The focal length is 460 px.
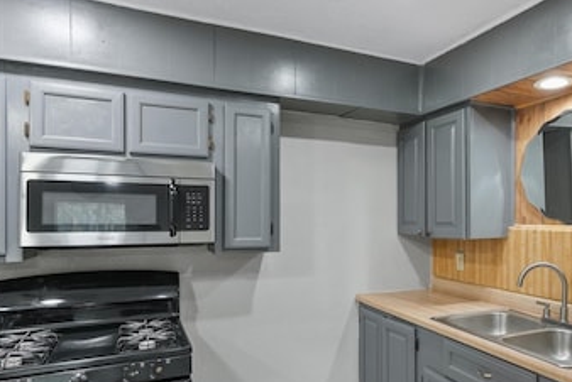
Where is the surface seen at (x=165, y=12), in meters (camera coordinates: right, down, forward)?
(-0.55, -0.86, 2.50)

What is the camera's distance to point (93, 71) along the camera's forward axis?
2405 mm

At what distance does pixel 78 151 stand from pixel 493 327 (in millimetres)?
2259

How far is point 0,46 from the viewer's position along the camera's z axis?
2.30m

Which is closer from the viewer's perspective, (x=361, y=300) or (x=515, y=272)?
(x=515, y=272)

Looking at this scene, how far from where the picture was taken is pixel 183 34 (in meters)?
2.52

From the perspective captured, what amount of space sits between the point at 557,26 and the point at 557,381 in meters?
1.47

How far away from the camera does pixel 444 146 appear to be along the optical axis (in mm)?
2741

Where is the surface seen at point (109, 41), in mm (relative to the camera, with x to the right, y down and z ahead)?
(-780, -683, 2428)

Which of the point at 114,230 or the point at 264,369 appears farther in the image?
the point at 264,369

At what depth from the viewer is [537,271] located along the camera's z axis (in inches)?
91.2

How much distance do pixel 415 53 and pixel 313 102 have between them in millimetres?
693

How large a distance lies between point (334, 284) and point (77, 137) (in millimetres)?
1680

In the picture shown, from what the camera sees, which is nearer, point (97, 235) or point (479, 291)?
point (97, 235)

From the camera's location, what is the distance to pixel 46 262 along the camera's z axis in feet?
8.54

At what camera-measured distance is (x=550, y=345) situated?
6.52 feet

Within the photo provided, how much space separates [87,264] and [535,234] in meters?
2.42

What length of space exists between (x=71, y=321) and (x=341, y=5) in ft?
6.67

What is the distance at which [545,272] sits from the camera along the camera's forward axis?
7.39 feet

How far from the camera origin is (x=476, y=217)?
2523 millimetres

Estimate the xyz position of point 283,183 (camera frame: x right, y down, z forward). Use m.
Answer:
(0.01, -0.04, 3.03)
